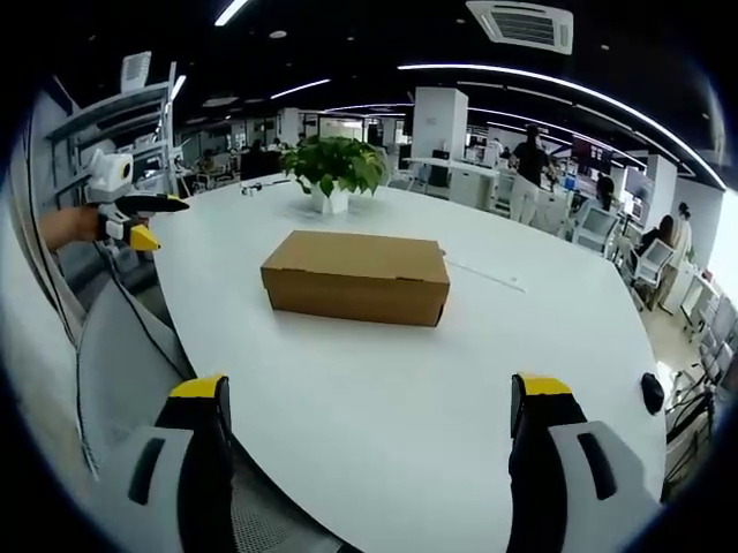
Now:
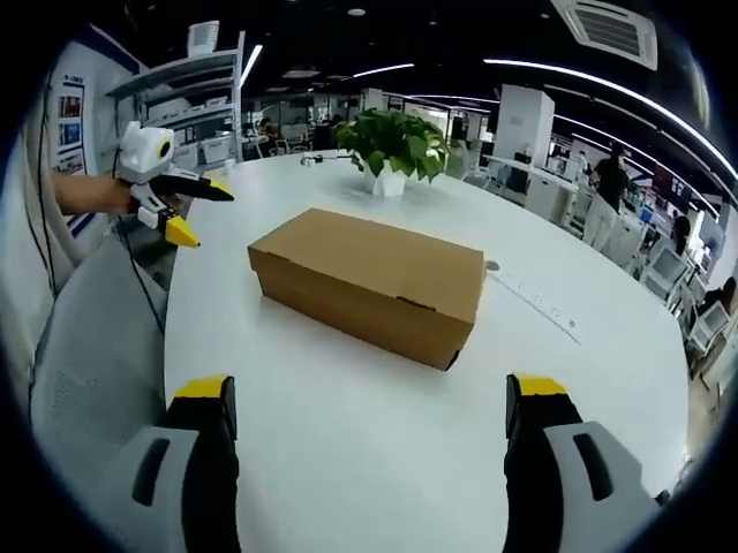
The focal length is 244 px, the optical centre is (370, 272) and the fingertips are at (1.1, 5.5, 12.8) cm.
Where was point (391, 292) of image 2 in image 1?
[390, 275]
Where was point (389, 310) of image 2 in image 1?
[387, 291]
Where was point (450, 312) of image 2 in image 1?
[434, 280]
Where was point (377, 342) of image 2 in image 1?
[377, 319]
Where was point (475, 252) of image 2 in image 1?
[431, 242]
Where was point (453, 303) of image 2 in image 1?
[432, 274]
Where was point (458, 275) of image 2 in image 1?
[426, 258]
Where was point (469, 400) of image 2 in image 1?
[458, 342]
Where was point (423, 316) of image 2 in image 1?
[414, 288]
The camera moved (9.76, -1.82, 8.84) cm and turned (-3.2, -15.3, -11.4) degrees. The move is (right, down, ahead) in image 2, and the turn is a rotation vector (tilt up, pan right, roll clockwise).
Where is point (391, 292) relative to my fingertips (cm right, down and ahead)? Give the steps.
In image 1: (390, 275)
Lens distortion: small
Corrected for the turn = (390, 275) rotated by (3.2, 15.3, 11.4) degrees = (459, 272)
Disparity in x = 459 − 391 = 68 px
Pixels from centre = 459 − 370 = 89 px
Depth = (focal length × move right − pixels from centre × move ahead) / disparity = (244 × 9.76 − 89 × 8.84) / 68 = (2381.44 − 786.76) / 68 = 1594.68 / 68 = 23.5 cm
Right of the camera = (x − centre x) × depth / focal length = (391 − 370) × 23.5 / 244 = 2.0 cm
Down from the camera = (y − centre y) × depth / focal length = (292 − 272) × 23.5 / 244 = 1.9 cm
From the fingertips = (right, down, depth) − fingertips = (2.0, 1.9, 23.5) − (1.1, 5.5, 12.8) = (0.9, -3.6, 10.7) cm
Between the fingers? no
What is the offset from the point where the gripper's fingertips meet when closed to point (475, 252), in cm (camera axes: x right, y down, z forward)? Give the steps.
In image 1: (431, 242)
Lens distortion: too large to triangulate
Depth by eye ≈ 31.7 cm
Right of the camera ≈ 14.7 cm
Down from the camera ≈ -2.7 cm
From the fingertips = (right, down, depth) − fingertips = (14.7, -2.7, 31.7) − (1.1, 5.5, 12.8) = (13.6, -8.2, 18.9) cm
Between the fingers? no
